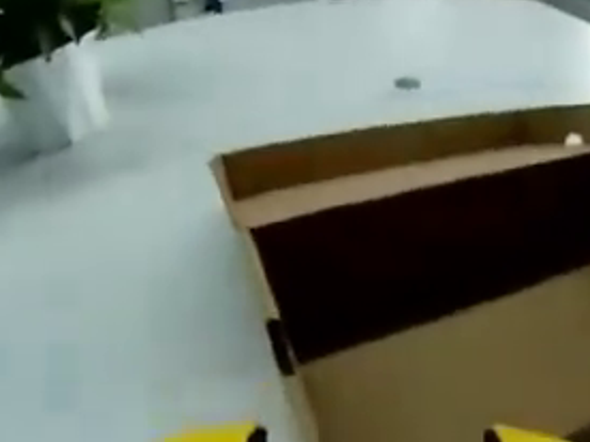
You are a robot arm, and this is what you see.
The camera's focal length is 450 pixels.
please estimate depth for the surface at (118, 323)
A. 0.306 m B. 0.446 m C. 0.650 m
A
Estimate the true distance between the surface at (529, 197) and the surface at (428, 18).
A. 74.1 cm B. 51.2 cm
A
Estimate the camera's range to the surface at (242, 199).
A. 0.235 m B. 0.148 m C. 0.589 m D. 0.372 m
D
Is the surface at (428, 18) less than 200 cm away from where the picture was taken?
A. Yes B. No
A
